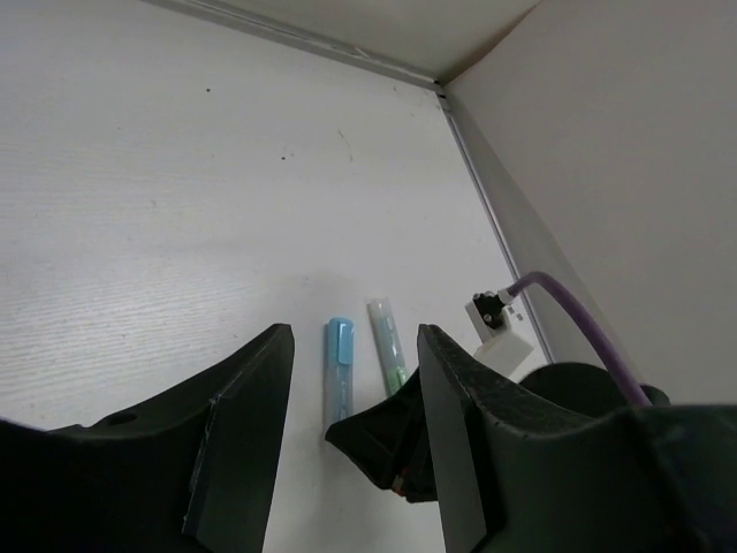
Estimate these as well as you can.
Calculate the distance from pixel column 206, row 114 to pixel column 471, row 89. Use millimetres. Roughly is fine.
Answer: 528 mm
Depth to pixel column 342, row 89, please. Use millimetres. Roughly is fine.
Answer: 577 mm
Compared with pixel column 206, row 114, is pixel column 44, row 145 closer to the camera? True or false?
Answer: true
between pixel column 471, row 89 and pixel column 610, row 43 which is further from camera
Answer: pixel column 471, row 89
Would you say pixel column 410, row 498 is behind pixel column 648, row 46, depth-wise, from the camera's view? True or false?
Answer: false
